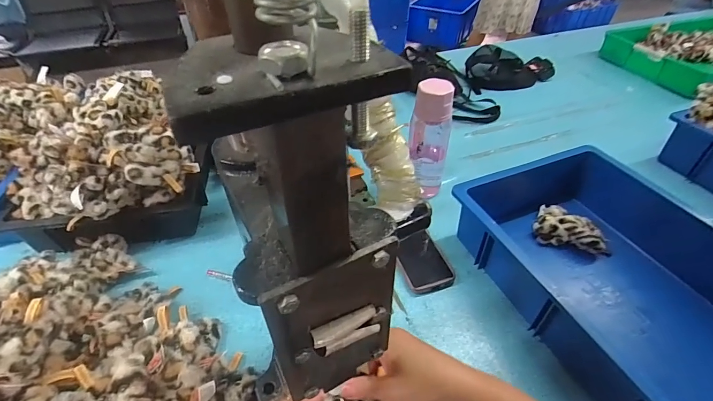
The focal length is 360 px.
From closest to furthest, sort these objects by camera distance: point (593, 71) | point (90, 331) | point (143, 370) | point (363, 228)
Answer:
point (363, 228) → point (143, 370) → point (90, 331) → point (593, 71)

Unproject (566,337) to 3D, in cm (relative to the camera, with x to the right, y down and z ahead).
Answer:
(27.5, 18.0, 47.0)

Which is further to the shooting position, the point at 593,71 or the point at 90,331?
the point at 593,71

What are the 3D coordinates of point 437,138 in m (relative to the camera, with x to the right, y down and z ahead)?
(0.162, -0.124, 0.719)

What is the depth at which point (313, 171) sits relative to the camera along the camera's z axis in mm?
144

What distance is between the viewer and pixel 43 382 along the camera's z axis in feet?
1.271

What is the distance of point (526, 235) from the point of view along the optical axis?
65.9cm

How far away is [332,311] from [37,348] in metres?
0.398

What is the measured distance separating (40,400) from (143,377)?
0.306 ft

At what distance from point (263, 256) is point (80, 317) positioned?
0.454m

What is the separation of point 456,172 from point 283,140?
73.3 cm

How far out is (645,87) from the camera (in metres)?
1.178

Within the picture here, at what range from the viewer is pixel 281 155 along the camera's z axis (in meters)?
0.132

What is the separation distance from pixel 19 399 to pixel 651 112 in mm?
1411

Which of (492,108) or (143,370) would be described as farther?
(492,108)

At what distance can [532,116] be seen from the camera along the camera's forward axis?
104.6 cm

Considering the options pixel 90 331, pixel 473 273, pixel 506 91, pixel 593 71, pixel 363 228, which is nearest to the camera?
pixel 363 228

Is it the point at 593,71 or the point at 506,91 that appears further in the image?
the point at 593,71

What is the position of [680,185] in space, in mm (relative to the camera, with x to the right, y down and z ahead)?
(757, -36, 835)

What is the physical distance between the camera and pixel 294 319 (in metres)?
0.193

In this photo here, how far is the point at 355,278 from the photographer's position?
19.7 centimetres

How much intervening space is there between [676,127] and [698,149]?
7.2 cm

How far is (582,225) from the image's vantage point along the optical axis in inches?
24.84
